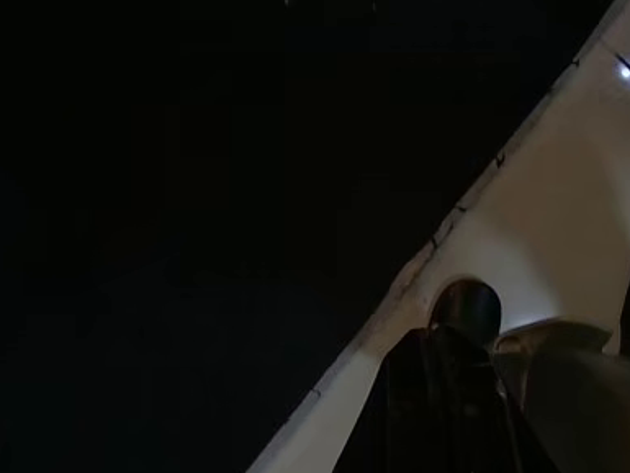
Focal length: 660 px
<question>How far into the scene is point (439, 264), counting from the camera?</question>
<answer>60.9 cm.</answer>
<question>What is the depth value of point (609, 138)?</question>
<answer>59.0 cm.</answer>
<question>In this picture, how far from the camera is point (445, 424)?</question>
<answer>7.7 cm.</answer>
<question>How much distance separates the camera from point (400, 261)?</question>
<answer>61.0 cm.</answer>
